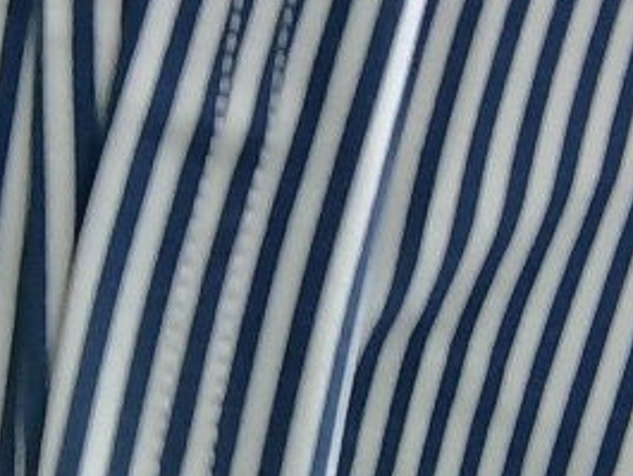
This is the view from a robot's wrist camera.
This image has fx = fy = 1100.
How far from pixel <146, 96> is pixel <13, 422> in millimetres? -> My estimate is 42 mm.
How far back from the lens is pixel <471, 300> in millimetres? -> It's 149 mm away.
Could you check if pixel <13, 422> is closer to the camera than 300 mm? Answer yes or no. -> yes
